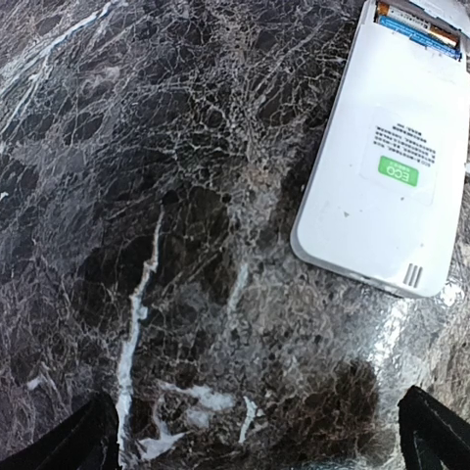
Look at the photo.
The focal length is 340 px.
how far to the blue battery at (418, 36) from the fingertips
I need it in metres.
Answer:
0.16 m
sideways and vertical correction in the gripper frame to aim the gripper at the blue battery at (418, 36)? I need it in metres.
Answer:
0.07 m right / 0.12 m up
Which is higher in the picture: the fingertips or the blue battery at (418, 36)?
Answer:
the blue battery at (418, 36)
